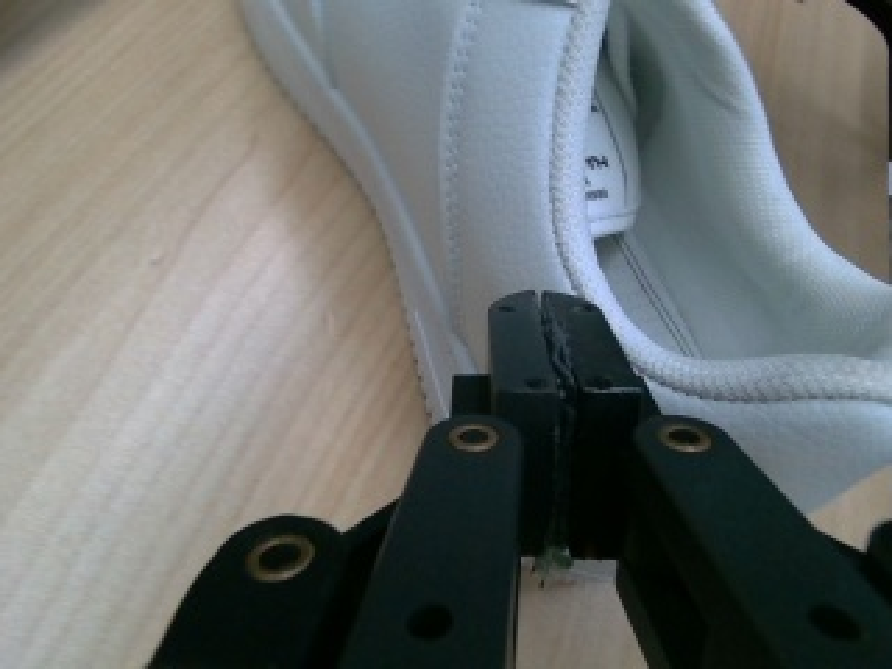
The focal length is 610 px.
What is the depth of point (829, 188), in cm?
29.2
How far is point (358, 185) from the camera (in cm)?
19.4
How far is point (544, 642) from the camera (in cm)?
15.6
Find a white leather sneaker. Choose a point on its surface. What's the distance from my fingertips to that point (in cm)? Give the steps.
Where the fingertips would meet: at (533, 345), depth: about 11.2 cm
White leather sneaker: at (542, 126), depth: about 14.0 cm
Ahead = object depth - fingertip depth = 14.0 - 11.2 = 2.8 cm
Right of the fingertips: about 0.5 cm
Down from the fingertips: about -5.0 cm
Total distance = sqrt(ahead^2 + right^2 + down^2) = sqrt(2.8^2 + 0.5^2 + (-5.0)^2) = 5.8 cm
